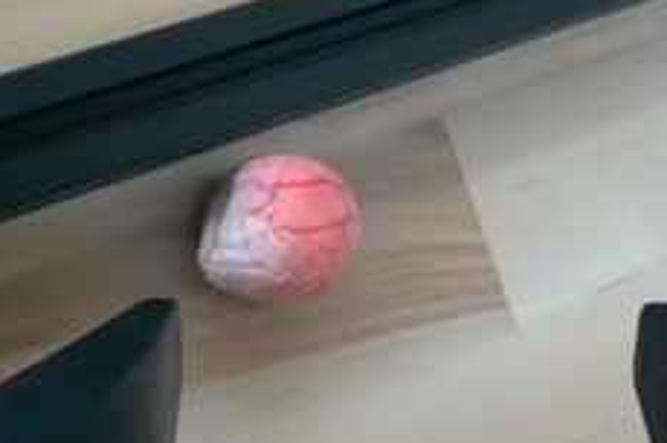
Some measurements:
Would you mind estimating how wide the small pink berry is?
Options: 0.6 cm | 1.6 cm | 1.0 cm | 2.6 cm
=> 2.6 cm
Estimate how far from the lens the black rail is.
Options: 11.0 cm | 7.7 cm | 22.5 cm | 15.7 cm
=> 15.7 cm
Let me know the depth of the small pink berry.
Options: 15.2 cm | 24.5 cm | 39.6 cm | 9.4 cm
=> 15.2 cm
